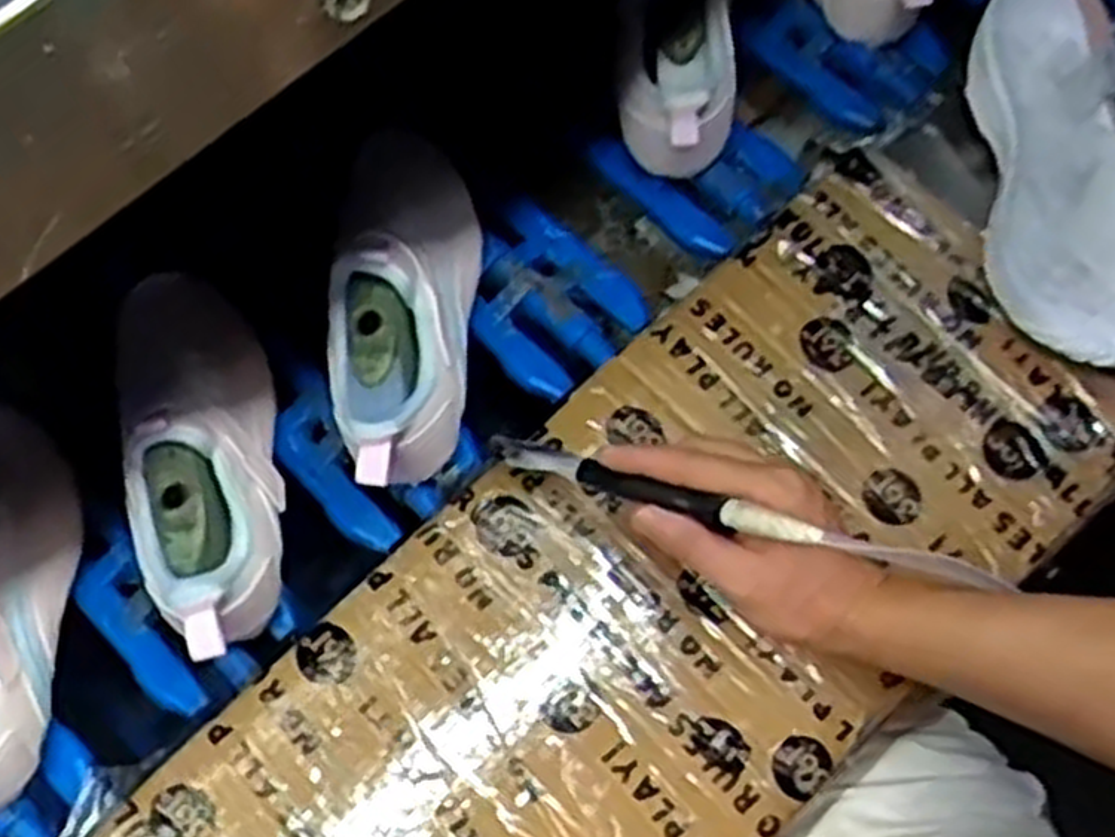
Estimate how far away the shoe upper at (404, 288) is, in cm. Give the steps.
Endpoints: (423, 139), (380, 487)
Real size ≈ 19.5 cm
Apparent size = √((423 - 380)² + (487 - 139)²) = 351 px
Focal length ≈ 1150 px
Depth = focal length × real size / apparent size = 1150 × 19.5 / 351 = 63.9 cm
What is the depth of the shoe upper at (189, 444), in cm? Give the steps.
Endpoints: (182, 275), (216, 659)
Real size ≈ 20.5 cm
Apparent size = √((216 - 182)² + (659 - 275)²) = 386 px
Depth = focal length × real size / apparent size = 1150 × 20.5 / 386 = 61.1 cm
